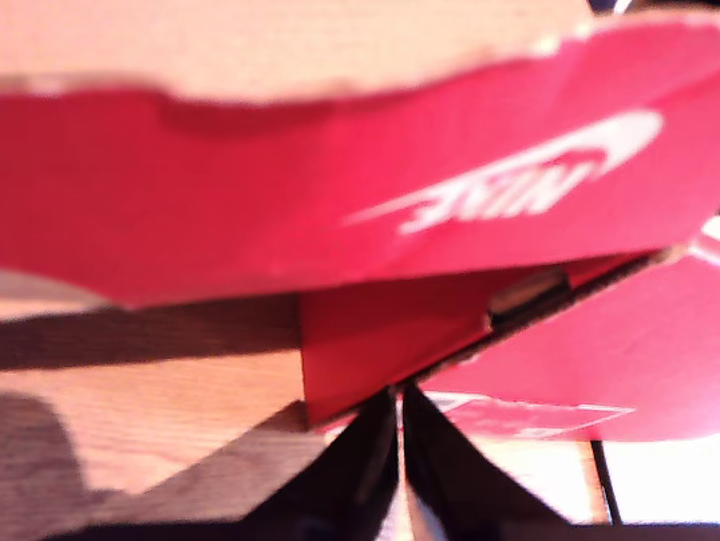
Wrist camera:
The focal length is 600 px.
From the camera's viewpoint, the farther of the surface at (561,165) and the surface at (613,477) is the surface at (613,477).
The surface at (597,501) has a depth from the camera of 237 mm.
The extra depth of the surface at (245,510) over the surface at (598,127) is 88 mm.
